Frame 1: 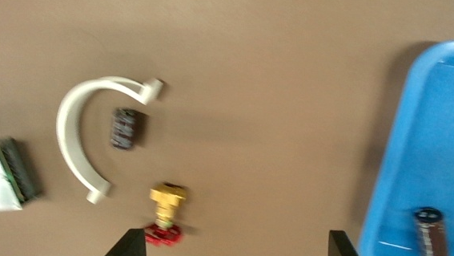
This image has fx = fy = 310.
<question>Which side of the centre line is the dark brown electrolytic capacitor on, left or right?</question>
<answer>Right.</answer>
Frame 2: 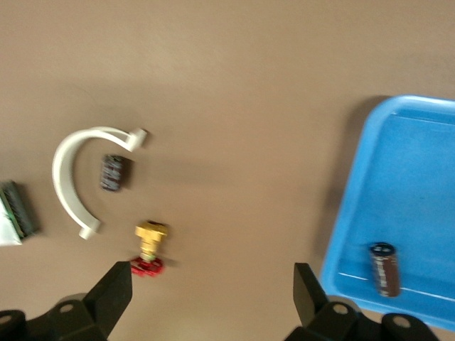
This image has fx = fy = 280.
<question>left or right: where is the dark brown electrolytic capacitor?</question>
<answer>Right.</answer>
